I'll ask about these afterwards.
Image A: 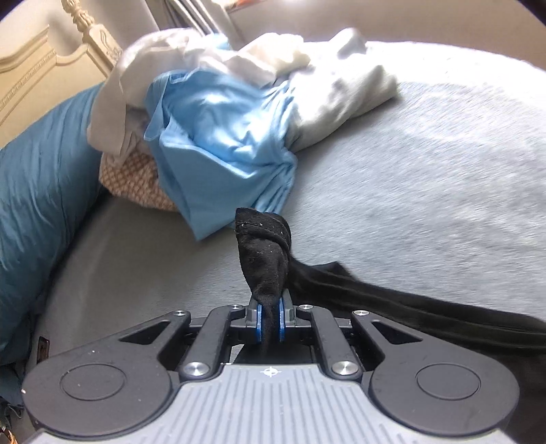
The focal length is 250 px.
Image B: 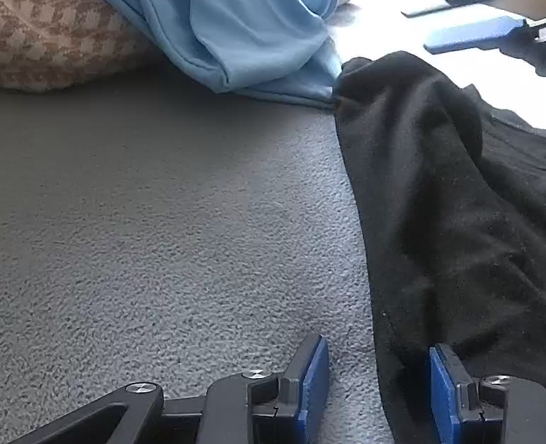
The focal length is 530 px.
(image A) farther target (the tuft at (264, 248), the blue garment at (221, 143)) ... blue garment
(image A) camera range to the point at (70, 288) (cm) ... 40.8
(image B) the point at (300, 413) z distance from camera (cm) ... 9.3
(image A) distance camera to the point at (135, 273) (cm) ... 33.2
